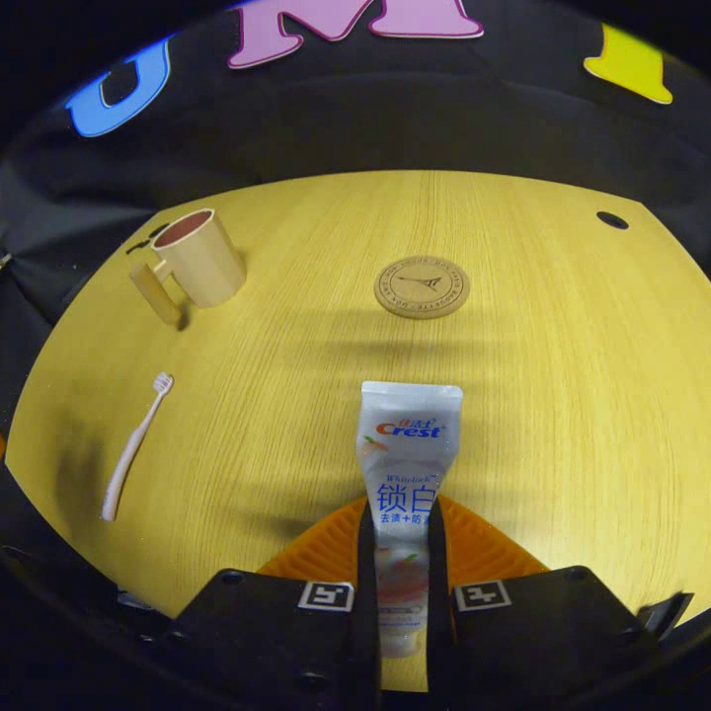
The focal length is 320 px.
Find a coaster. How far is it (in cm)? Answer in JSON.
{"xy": [422, 286], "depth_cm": 30.3}
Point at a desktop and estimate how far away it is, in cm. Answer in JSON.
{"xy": [595, 414], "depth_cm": 21.0}
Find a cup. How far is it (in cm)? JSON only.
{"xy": [201, 259], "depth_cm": 26.9}
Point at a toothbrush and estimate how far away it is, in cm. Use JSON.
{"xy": [132, 448], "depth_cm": 21.7}
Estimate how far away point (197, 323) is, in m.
0.31
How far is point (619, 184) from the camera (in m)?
0.38
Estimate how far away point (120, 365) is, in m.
0.29
